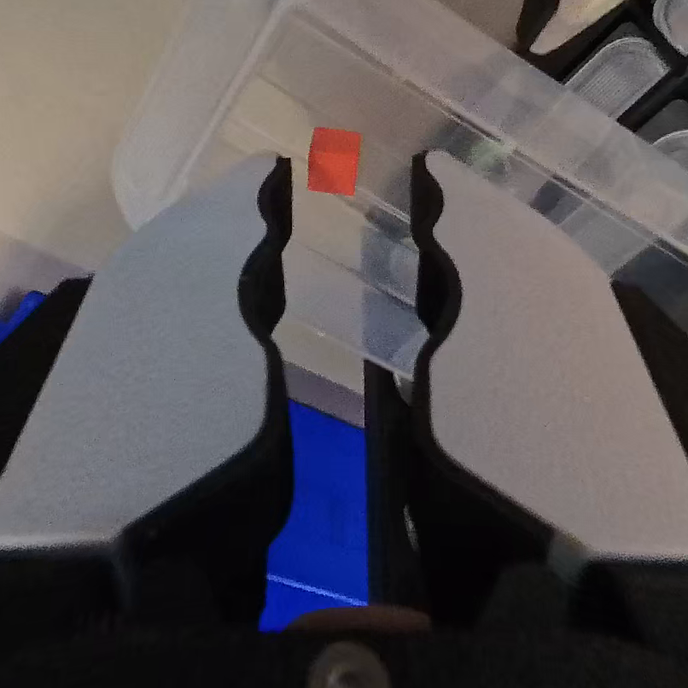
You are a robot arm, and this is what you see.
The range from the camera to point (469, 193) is 109 mm.
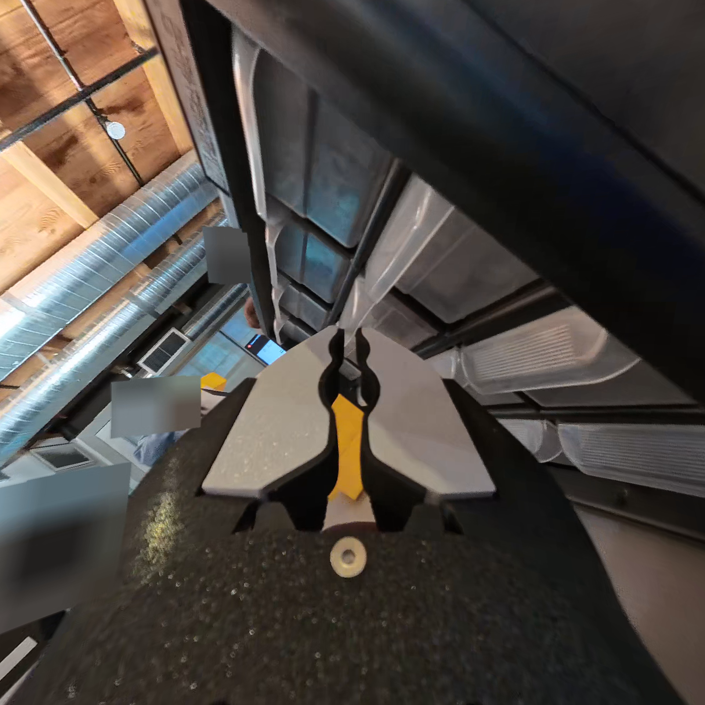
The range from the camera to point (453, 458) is 70 mm.
